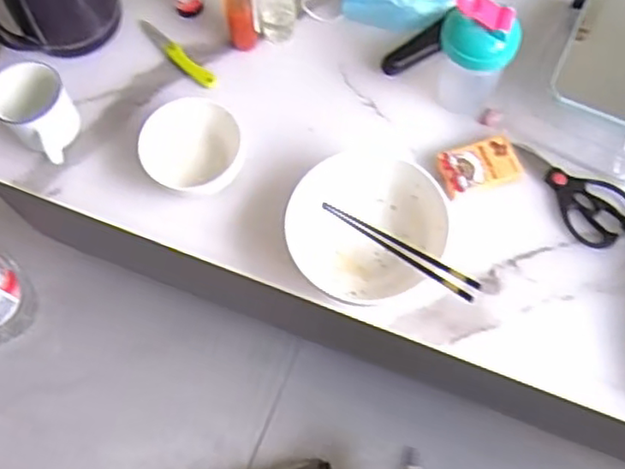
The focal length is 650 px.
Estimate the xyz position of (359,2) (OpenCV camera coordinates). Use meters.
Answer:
(0.069, -0.340, 0.967)

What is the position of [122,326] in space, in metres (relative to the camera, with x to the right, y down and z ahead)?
(-0.358, 0.173, 1.219)

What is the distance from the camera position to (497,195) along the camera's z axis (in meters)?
0.86

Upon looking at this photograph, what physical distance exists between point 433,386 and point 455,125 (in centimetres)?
46.0

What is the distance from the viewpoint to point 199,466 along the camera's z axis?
1092 millimetres

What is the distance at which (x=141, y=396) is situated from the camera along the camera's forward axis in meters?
1.19

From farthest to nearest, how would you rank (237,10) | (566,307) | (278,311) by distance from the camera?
(278,311)
(237,10)
(566,307)

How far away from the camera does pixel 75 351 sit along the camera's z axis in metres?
1.21

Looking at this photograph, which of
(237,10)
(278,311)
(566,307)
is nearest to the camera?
(566,307)

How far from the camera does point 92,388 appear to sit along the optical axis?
1.20 m

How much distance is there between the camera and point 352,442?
111.6 centimetres

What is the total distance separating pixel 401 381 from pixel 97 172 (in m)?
0.61

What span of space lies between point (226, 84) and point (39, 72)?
253mm

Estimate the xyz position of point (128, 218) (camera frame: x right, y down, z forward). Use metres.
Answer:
(-0.246, -0.021, 0.873)

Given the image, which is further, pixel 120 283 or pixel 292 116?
pixel 120 283

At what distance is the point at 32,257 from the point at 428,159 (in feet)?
2.54

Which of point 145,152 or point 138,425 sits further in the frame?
point 138,425

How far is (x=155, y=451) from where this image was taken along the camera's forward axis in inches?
45.34

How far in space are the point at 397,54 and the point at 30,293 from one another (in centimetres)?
79.9

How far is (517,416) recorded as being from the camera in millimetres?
1088

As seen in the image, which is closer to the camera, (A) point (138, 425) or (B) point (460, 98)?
(B) point (460, 98)

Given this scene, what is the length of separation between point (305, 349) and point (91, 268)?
1.426ft

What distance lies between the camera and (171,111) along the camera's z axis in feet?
2.83
